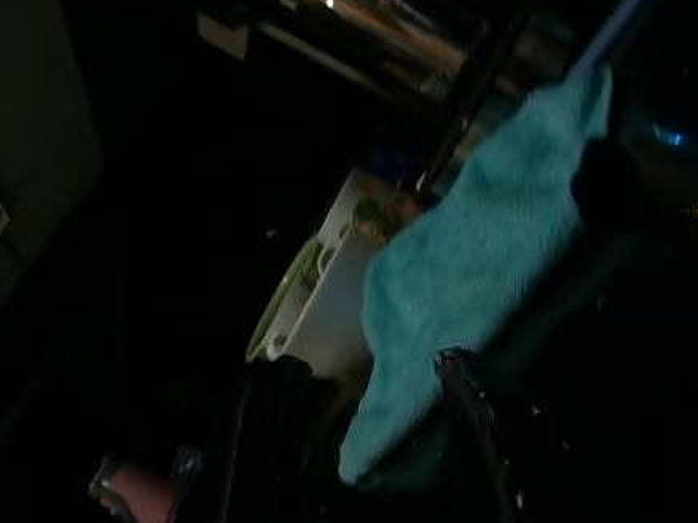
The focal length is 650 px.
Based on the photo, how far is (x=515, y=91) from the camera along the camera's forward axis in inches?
17.05

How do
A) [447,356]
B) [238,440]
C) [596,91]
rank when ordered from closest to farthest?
1. [238,440]
2. [447,356]
3. [596,91]

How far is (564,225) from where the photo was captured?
22.8 centimetres

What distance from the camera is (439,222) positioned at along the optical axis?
1.162 feet

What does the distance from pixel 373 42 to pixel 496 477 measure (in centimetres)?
49.2

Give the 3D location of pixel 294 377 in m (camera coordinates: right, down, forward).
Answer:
(-0.008, 0.017, 0.095)

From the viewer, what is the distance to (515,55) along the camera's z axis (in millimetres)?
439

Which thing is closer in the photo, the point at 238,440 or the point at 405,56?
the point at 238,440

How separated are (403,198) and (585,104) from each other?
0.851 feet

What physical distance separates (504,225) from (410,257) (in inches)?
3.93

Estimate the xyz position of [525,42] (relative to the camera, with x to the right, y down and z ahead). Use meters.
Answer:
(0.117, -0.145, 0.438)

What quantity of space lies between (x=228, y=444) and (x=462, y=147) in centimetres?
42.1

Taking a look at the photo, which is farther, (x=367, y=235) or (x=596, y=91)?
(x=367, y=235)

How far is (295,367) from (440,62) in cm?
45.9

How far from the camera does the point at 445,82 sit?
52.5 centimetres

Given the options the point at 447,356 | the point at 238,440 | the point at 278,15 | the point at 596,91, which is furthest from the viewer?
the point at 278,15

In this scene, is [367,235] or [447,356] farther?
[367,235]

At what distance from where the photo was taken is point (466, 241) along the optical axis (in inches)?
12.27

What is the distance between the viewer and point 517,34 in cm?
45.5

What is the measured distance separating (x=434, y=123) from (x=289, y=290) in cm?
20.1

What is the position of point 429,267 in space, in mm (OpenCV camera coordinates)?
(42, 3, 341)

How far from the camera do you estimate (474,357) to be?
103 millimetres

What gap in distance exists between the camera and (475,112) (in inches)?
18.14
